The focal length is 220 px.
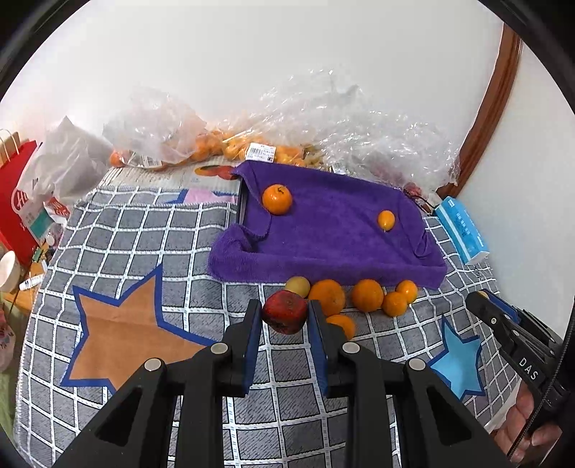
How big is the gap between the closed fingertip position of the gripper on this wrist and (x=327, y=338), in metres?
0.05

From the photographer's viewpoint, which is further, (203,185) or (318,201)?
(318,201)

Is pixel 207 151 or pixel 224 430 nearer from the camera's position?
pixel 224 430

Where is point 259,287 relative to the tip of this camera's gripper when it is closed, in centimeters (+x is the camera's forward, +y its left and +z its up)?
(11.4, 2.6, -0.7)

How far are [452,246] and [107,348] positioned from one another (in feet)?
1.93

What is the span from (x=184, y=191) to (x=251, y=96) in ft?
0.85

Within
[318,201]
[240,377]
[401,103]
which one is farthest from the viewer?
[401,103]

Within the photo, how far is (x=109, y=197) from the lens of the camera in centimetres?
27.1

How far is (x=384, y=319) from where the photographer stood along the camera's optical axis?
9.81 inches

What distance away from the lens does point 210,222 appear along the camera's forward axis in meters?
0.28

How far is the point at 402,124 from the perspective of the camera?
29.8cm

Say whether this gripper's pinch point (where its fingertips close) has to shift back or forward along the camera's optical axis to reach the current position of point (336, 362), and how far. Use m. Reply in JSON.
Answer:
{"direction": "back", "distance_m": 0.062}

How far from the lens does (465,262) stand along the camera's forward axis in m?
0.35

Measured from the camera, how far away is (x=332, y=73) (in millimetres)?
283

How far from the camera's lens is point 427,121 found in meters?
0.43

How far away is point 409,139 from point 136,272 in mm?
465

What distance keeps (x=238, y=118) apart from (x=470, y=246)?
544 mm

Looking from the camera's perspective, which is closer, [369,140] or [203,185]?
[203,185]

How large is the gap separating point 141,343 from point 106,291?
0.08 meters

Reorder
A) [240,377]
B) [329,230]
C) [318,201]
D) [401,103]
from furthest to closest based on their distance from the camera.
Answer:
[401,103]
[318,201]
[329,230]
[240,377]

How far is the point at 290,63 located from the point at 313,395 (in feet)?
1.78

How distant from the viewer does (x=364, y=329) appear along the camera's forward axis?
23.4cm

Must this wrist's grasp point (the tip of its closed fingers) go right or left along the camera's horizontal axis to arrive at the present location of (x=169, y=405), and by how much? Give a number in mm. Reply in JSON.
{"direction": "left", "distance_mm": 39}

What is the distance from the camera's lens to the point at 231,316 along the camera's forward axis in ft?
0.70

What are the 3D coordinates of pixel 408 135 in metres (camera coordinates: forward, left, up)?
(0.295, -0.212, 0.194)

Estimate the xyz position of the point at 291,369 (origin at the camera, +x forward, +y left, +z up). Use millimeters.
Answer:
(190, -7, -114)

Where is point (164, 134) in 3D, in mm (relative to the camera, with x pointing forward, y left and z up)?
(248, 169, 163)
